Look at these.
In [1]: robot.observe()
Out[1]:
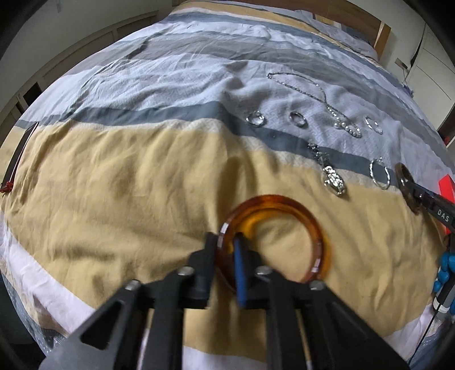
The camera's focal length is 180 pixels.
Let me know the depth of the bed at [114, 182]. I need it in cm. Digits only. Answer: 12.3
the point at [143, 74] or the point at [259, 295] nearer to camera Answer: point at [259, 295]
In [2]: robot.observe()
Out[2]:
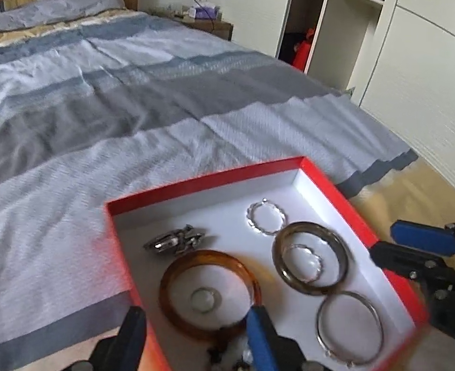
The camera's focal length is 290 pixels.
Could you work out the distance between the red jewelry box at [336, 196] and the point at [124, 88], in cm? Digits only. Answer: 35.6
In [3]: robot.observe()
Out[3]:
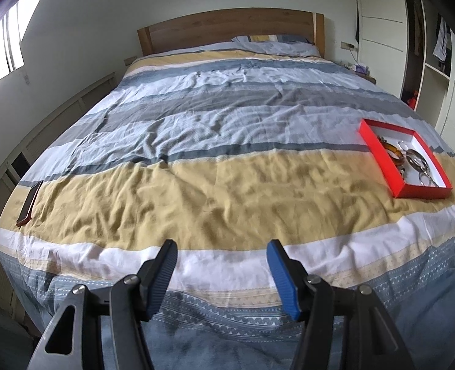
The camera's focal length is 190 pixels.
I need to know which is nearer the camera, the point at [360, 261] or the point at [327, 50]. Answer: point at [360, 261]
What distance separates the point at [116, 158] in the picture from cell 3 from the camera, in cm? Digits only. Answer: 35.1
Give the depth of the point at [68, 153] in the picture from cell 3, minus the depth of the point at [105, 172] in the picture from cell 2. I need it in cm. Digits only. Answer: 14.4
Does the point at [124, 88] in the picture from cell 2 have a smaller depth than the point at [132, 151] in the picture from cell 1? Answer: No
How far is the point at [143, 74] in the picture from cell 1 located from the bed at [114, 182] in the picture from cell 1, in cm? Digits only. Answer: 19.0
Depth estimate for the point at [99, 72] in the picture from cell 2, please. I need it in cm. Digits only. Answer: 48.8
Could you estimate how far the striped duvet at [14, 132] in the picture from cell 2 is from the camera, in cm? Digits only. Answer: 31.3
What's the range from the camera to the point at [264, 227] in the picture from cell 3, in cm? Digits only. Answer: 21.6
